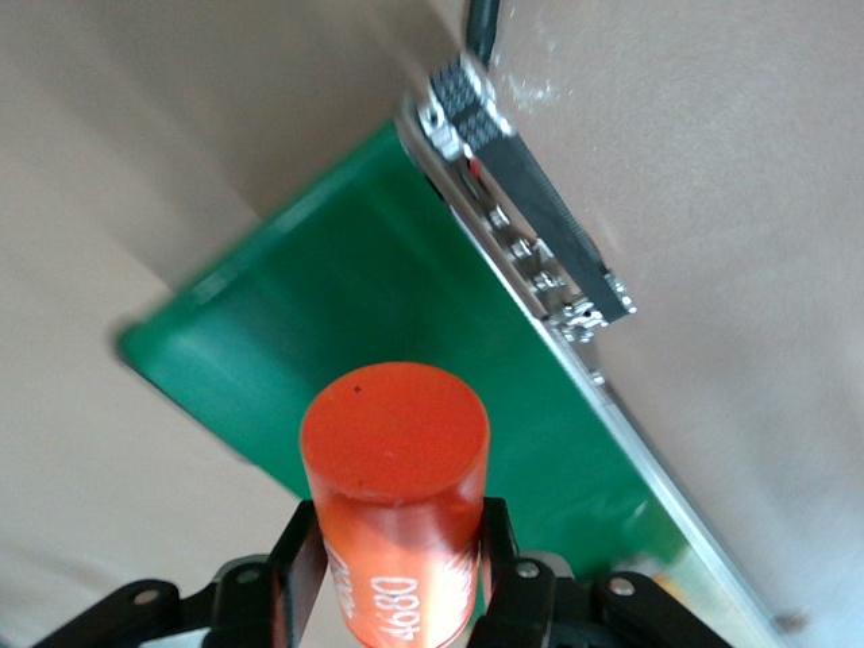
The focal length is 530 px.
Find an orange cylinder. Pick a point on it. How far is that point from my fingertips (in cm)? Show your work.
Where the fingertips would meet: pixel (403, 527), depth ≈ 16.4 cm
Orange cylinder: pixel (394, 438), depth ≈ 11.9 cm
Ahead = object depth - fingertip depth = 11.9 - 16.4 = -4.5 cm
Right of the fingertips ≈ 0.1 cm
Down from the fingertips ≈ -3.8 cm
Distance = sqrt(ahead^2 + right^2 + down^2) = sqrt((-4.5)^2 + 0.1^2 + (-3.8)^2) = 5.9 cm
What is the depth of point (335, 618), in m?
0.466
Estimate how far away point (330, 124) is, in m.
0.218
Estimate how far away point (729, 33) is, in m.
0.185
